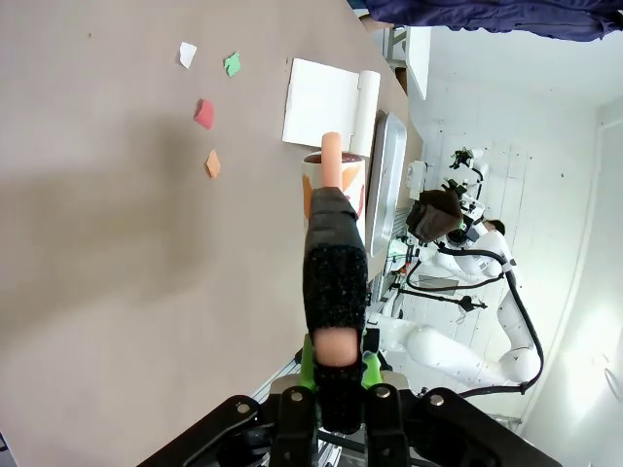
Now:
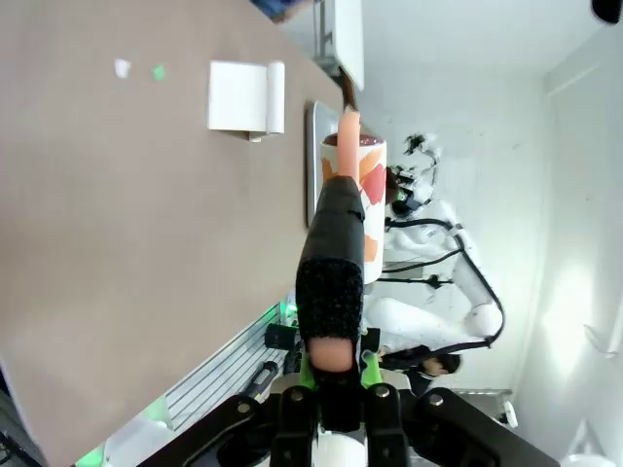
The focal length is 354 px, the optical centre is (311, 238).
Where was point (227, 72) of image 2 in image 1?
[311, 74]
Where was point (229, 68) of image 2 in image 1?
[314, 69]
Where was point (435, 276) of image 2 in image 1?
[469, 298]
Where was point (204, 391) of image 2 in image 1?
hidden
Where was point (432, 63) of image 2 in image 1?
[490, 78]
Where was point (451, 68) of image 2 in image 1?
[508, 86]
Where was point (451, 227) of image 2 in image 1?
[505, 262]
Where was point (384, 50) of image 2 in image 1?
[444, 58]
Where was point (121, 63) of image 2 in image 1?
[186, 47]
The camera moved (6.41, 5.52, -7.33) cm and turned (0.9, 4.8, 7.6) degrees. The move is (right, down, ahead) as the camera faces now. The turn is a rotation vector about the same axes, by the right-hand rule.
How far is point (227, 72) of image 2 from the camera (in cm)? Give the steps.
Same point in image 1: (311, 74)
Lens distortion: too large to triangulate
Depth ≈ 46.5 cm
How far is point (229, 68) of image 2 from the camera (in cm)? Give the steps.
Same point in image 1: (314, 69)
Lens distortion: too large to triangulate
Depth ≈ 46.5 cm
